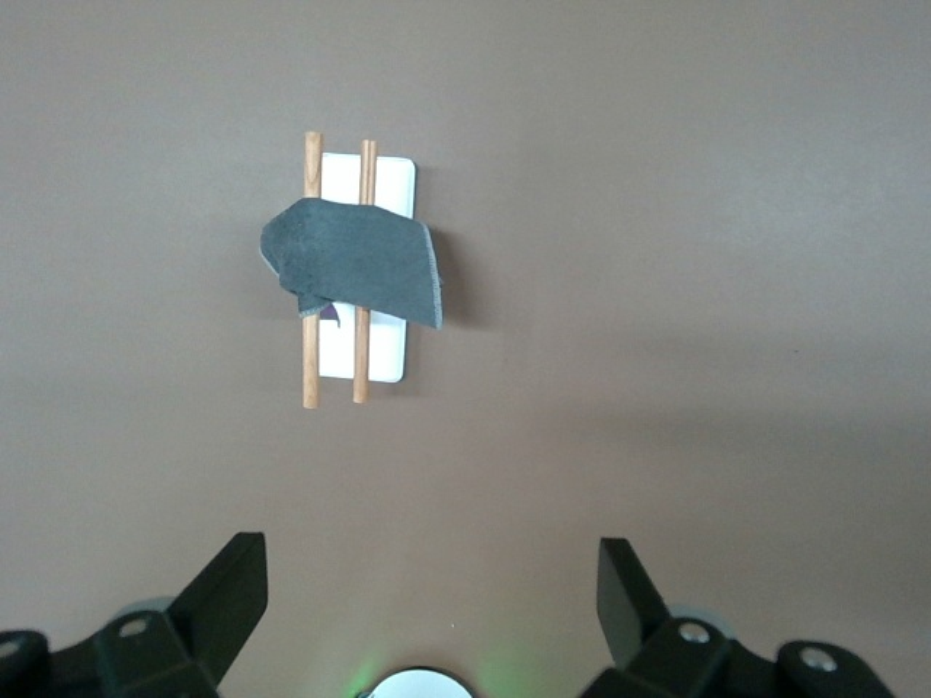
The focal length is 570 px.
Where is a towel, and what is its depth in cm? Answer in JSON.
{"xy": [360, 255], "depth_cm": 48.9}
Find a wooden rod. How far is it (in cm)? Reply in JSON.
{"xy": [370, 149], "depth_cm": 49.3}
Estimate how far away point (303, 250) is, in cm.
47.5
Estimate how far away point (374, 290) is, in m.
0.493
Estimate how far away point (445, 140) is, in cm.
58.9
